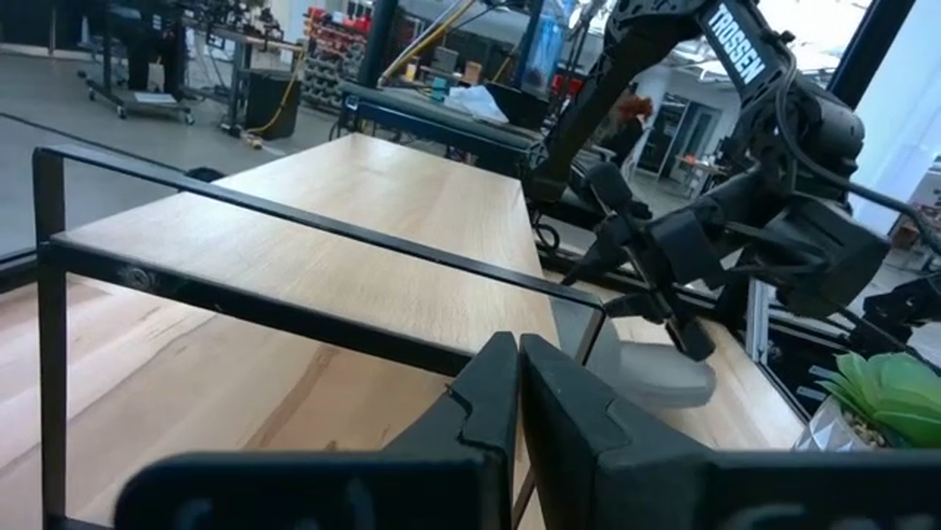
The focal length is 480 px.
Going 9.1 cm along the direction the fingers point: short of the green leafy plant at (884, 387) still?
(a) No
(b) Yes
(b)
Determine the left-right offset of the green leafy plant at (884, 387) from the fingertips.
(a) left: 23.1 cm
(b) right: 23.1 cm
(b)
